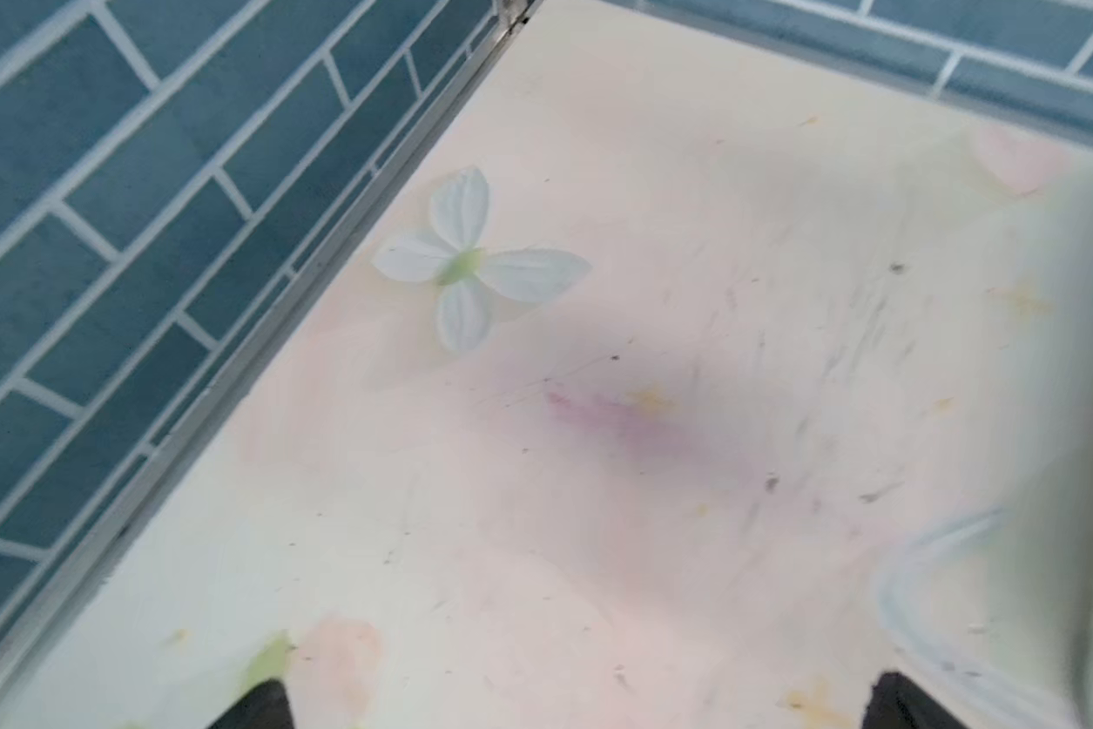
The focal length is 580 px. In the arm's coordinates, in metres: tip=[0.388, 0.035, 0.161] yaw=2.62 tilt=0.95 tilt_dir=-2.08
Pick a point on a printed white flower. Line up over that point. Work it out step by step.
Printed white flower: pixel (473, 268)
Where the gripper would land: (578, 696)
Error right in the picture ≈ -0.057 m
Error up in the picture ≈ 0.196 m
Picture right, in the arm's axes = (cos(yaw), sin(yaw)) = (cos(2.62), sin(2.62)) = (-0.867, 0.498)
Picture up, in the arm's axes = (-sin(yaw), cos(yaw)) = (-0.498, -0.867)
Move = error right × picture right + error up × picture up = -0.057 × (-0.867, 0.498) + 0.196 × (-0.498, -0.867) = (-0.048, -0.198) m
Target = tip + move = (0.388, 0.035) + (-0.048, -0.198) = (0.340, -0.163) m
Length of the move = √((-0.048)² + (-0.198)²) = 0.204 m
Lined up before the move (within 0.02 m)? 0.204 ≥ 0.02, so no
